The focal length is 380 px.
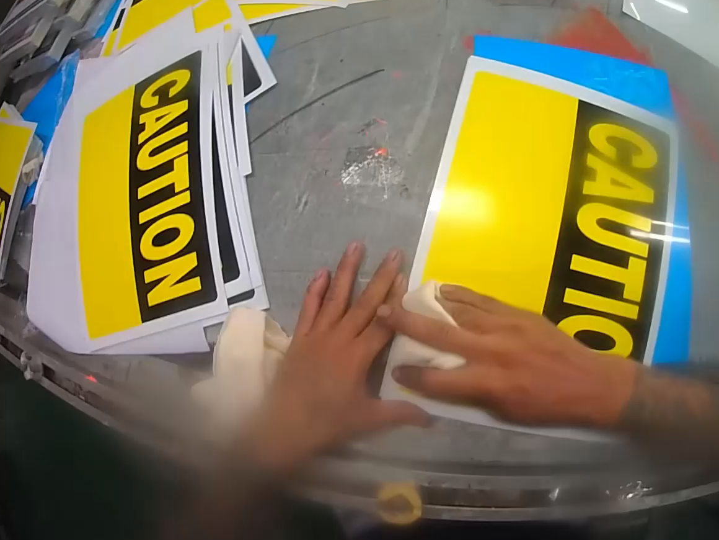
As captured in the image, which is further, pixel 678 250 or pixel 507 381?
pixel 678 250

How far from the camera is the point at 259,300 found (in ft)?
1.188

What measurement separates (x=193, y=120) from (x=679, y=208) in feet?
1.809

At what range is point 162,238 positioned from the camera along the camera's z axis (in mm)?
391

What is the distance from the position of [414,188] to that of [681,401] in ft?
1.007

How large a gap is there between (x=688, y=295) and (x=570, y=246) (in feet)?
0.496

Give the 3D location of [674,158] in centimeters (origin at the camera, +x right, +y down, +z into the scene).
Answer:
(32.9, -12.0, 28.9)

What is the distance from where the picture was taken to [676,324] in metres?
0.278

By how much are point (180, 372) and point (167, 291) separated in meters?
0.088

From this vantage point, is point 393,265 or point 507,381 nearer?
point 507,381

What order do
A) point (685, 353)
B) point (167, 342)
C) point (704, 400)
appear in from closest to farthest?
point (704, 400) < point (685, 353) < point (167, 342)

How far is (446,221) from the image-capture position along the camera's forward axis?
0.331 metres

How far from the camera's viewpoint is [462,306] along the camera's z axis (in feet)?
0.974

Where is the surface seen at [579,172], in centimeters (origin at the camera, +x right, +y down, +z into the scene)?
(20.6, -9.4, 31.0)

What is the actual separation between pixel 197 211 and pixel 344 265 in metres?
0.180

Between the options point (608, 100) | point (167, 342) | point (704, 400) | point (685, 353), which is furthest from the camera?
point (167, 342)

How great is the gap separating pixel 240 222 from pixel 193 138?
0.411 ft

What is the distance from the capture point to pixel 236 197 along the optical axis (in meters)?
0.379

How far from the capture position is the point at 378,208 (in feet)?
1.163

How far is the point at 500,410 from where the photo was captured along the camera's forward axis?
25.6 cm

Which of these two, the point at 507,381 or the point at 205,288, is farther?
the point at 205,288

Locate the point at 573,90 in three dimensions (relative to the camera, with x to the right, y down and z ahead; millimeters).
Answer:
(216, -191, 320)

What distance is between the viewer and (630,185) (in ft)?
0.976
